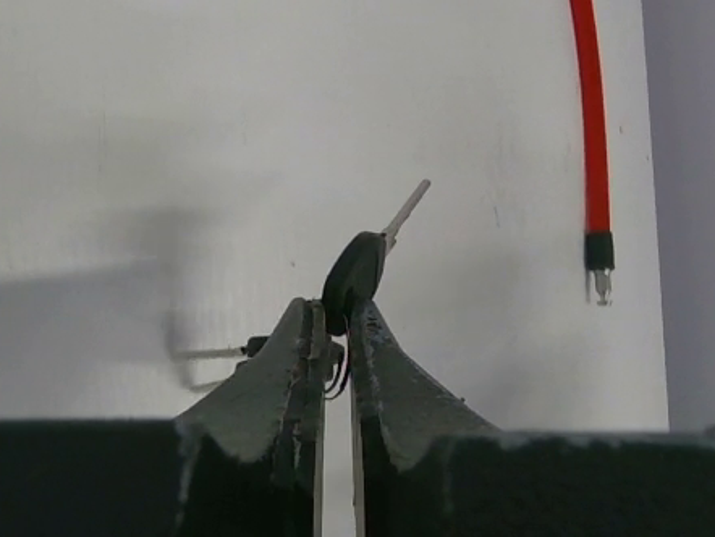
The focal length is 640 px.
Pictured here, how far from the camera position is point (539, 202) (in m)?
0.372

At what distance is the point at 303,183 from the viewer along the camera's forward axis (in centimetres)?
22.5

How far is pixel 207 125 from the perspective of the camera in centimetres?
19.2

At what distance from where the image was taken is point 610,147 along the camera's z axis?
46.7 cm

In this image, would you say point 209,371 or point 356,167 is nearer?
point 209,371

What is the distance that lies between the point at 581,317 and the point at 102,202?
333 mm

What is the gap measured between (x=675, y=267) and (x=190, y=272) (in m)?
0.523

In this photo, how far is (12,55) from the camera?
0.148 m

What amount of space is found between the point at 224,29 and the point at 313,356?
0.133m

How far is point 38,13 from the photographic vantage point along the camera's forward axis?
0.153 m

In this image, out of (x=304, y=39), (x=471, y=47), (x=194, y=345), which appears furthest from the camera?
(x=471, y=47)

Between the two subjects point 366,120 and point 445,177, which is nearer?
point 366,120

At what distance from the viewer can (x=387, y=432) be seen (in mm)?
72

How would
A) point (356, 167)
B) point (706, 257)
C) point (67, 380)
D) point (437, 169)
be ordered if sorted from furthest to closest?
point (706, 257)
point (437, 169)
point (356, 167)
point (67, 380)

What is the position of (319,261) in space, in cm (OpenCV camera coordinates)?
(-1.4, -0.3, 23.0)

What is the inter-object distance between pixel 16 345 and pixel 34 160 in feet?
0.148

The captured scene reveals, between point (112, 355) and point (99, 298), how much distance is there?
0.016 meters

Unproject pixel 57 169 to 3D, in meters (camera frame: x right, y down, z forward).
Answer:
(-0.076, -0.025, 0.157)

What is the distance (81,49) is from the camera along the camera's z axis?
0.162m

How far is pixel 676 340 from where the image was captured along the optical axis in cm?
59.2

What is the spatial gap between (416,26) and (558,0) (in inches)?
6.82

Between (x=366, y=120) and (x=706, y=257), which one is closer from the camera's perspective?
(x=366, y=120)

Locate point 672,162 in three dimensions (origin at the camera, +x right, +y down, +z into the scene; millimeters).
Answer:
(286, -97, 578)
